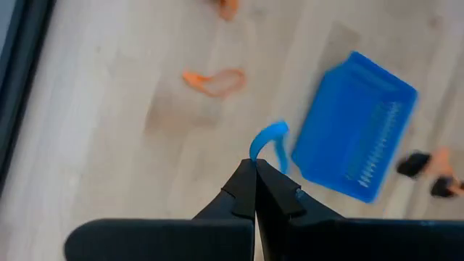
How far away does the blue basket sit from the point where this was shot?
Roughly 334 mm.
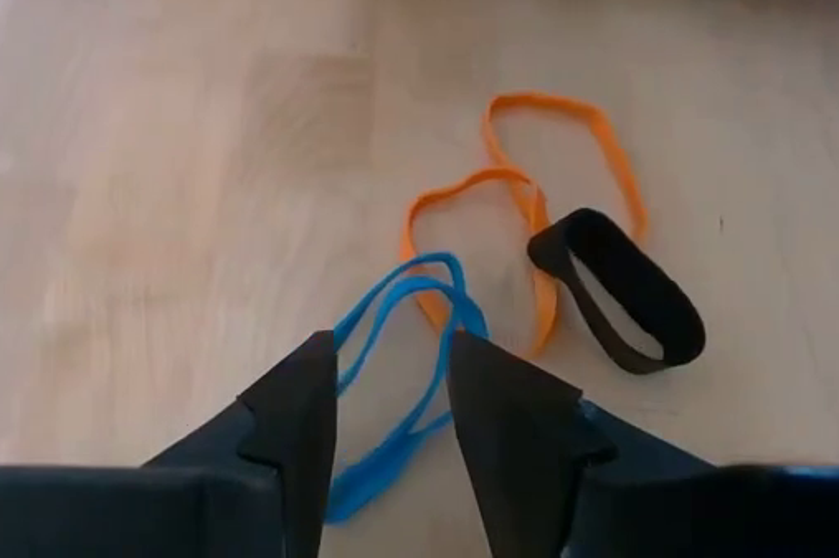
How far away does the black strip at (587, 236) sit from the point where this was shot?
Roughly 157 mm.
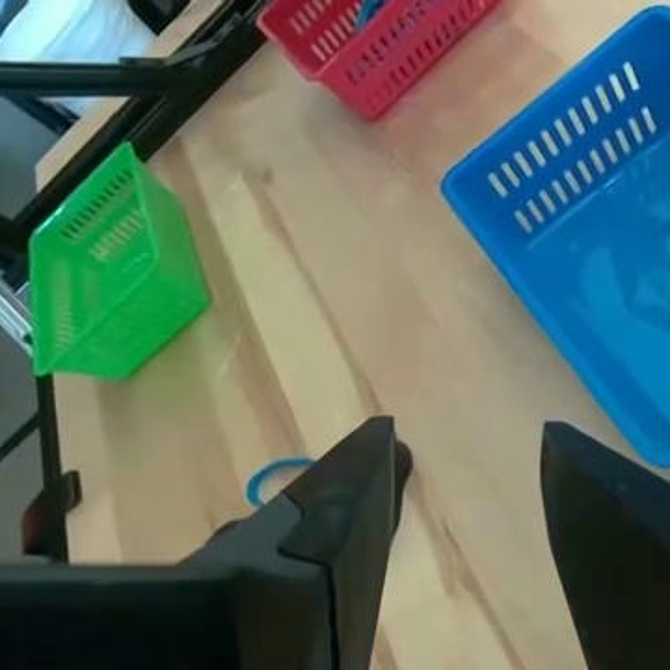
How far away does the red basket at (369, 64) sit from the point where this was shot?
Roughly 356 mm.
